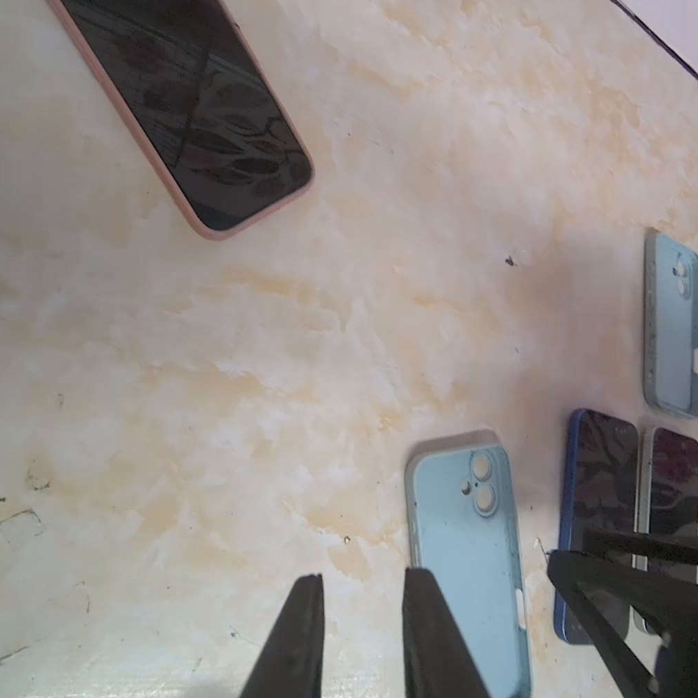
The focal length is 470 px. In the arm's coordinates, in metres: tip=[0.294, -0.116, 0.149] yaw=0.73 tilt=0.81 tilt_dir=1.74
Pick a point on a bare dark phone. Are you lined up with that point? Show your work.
Bare dark phone: pixel (670, 454)
Spot straight below the gripper: (211, 509)
Offset right in the image ≈ 0.365 m
Offset up in the image ≈ 0.017 m
Image right, in the arm's axes = (cos(yaw), sin(yaw)) = (cos(0.73), sin(0.73)) = (0.745, 0.667)
Image up, in the arm's axes = (-sin(yaw), cos(yaw)) = (-0.667, 0.745)
Move = offset right × image right + offset up × image up = 0.365 × (0.745, 0.667) + 0.017 × (-0.667, 0.745) = (0.261, 0.256) m
Goal = tip + move = (0.294, -0.116) + (0.261, 0.256) = (0.555, 0.140) m
Length of the move = √(0.261² + 0.256²) = 0.366 m
Lined up (within 0.02 m)? 0.366 ≥ 0.02, so no
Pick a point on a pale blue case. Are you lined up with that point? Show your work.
Pale blue case: pixel (675, 304)
Spot straight below the gripper: (211, 509)
Offset right in the image ≈ 0.404 m
Offset up in the image ≈ 0.141 m
Image right, in the arm's axes = (cos(yaw), sin(yaw)) = (cos(0.73), sin(0.73)) = (0.745, 0.667)
Image up, in the arm's axes = (-sin(yaw), cos(yaw)) = (-0.667, 0.745)
Move = offset right × image right + offset up × image up = 0.404 × (0.745, 0.667) + 0.141 × (-0.667, 0.745) = (0.207, 0.375) m
Goal = tip + move = (0.294, -0.116) + (0.207, 0.375) = (0.501, 0.259) m
Length of the move = √(0.207² + 0.375²) = 0.428 m
Lined up (within 0.02 m)? 0.428 ≥ 0.02, so no
